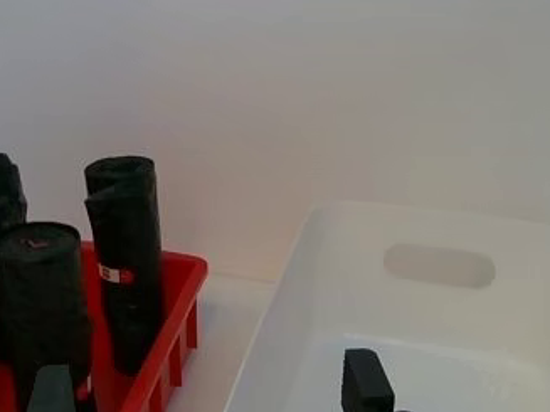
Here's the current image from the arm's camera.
Report the depth value at the spot at 121,301.
Answer: The camera is 45.5 cm from the spot at 121,301.
Quick one: depth of the spot at 74,125?
Answer: I'd estimate 59.3 cm.
Please tell me the depth of the spot at 535,384 as seen from the camera.
Answer: Close to 50.1 cm.
What depth would a depth sensor at the camera report for the spot at 219,145?
Answer: Looks like 57.9 cm.
